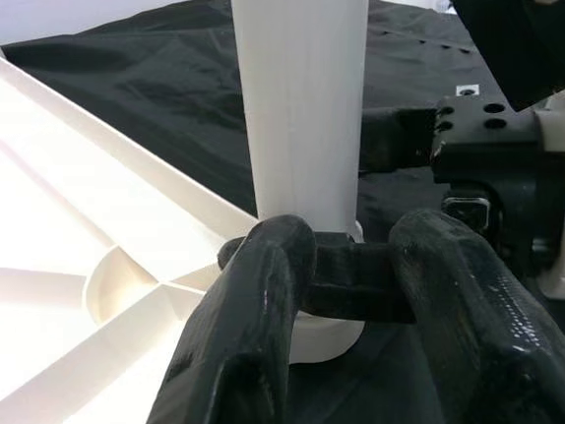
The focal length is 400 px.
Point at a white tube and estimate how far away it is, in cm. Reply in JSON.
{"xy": [300, 24], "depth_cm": 8.3}
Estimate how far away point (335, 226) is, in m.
0.123
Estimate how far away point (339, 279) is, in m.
0.104
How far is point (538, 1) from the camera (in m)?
0.076
